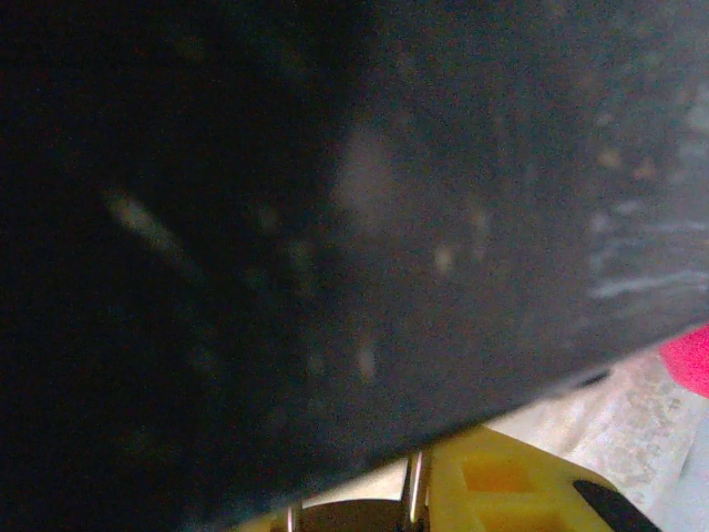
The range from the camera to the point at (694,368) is 254 mm.
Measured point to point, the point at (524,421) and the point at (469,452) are 157 mm apart.
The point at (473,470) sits 71 mm from the camera.
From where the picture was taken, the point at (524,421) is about 208 mm away.
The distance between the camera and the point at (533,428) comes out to 216 mm.
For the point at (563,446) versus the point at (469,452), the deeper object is the point at (563,446).
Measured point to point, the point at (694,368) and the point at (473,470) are 260 mm apart.
